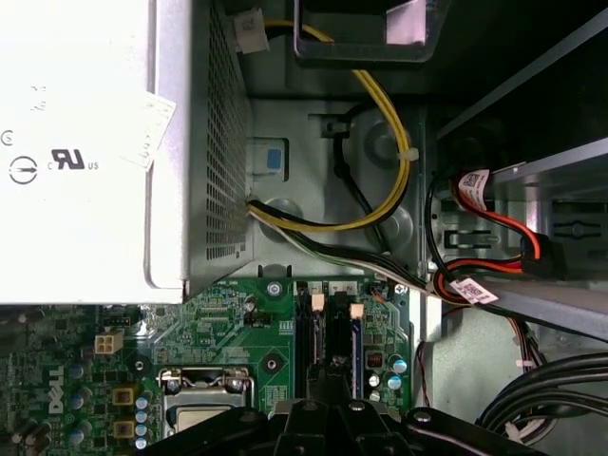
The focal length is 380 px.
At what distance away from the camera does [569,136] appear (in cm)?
12.1

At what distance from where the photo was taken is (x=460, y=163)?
17.2 cm

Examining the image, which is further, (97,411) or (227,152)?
(97,411)

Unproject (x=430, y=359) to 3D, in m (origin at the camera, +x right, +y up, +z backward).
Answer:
(0.080, -0.079, -0.235)

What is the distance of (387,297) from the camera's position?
216 millimetres

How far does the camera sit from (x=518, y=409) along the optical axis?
16.8 cm

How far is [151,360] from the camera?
0.21 m

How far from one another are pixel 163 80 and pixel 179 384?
181 millimetres

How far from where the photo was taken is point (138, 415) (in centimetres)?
20.4

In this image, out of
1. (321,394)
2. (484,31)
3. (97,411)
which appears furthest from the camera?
(97,411)

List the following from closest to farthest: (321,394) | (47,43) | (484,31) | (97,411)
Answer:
1. (47,43)
2. (321,394)
3. (484,31)
4. (97,411)

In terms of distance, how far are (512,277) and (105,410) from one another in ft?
0.73

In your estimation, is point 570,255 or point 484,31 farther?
point 570,255

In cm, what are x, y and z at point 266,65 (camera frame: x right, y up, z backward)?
(-1.8, 8.1, -18.1)

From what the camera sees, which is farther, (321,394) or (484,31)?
(484,31)

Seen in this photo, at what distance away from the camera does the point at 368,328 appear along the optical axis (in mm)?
219

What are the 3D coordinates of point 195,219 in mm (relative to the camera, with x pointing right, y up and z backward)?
(-23, 3, -82)

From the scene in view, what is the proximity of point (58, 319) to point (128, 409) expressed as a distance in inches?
2.54

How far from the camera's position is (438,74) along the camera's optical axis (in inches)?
7.42

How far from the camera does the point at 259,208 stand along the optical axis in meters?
0.20

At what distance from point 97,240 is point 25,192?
0.02 metres

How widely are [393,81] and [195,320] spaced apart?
0.563 feet
